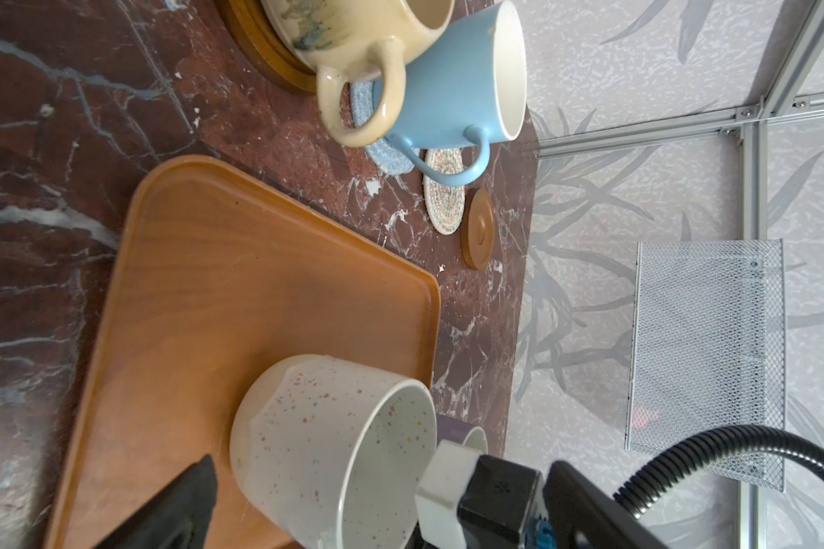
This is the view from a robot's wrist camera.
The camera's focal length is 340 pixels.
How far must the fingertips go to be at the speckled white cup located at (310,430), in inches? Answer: Around 2.8 in, I'd say.
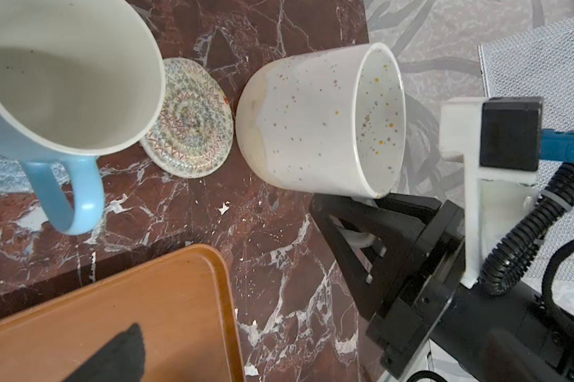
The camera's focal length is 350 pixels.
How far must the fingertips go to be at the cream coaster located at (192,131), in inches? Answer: Around 10.8 in, I'd say.
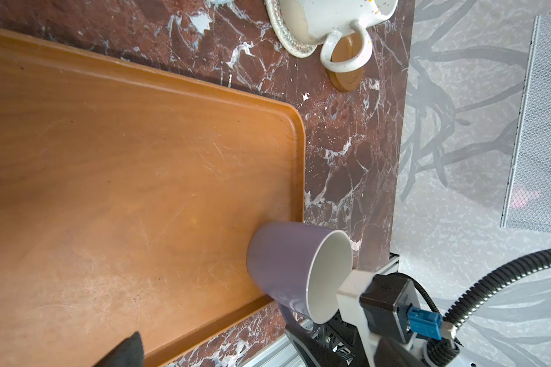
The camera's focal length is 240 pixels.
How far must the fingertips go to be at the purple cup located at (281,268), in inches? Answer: Around 5.4 in, I'd say.
